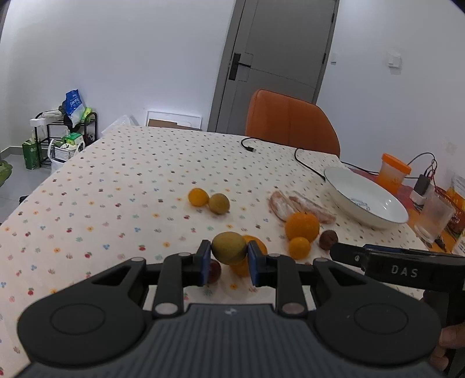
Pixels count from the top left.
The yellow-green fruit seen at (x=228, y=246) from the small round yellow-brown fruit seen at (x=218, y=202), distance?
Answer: About 5.3 inches.
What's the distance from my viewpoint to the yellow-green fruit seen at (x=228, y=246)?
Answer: About 5.6 inches.
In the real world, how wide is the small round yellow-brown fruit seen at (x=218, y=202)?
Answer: About 1.1 inches.
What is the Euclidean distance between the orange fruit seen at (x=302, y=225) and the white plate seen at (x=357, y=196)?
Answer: About 10.7 inches.
